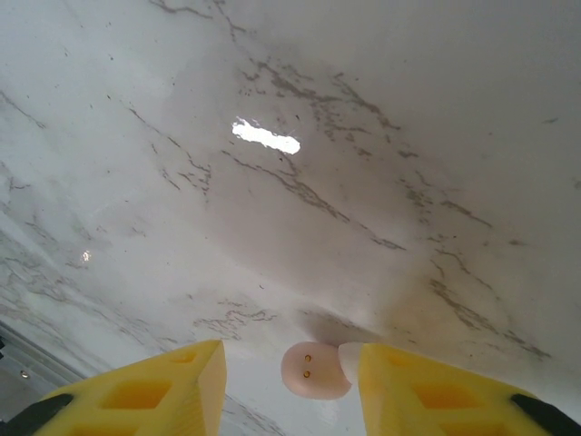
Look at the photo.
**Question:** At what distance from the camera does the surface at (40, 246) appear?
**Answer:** 16.4 centimetres.

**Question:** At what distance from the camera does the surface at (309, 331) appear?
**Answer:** 11.0 centimetres.

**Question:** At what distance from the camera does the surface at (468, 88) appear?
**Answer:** 5.6 centimetres.

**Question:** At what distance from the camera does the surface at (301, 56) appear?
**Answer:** 6.5 centimetres.

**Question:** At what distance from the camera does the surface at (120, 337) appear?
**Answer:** 18.3 centimetres.

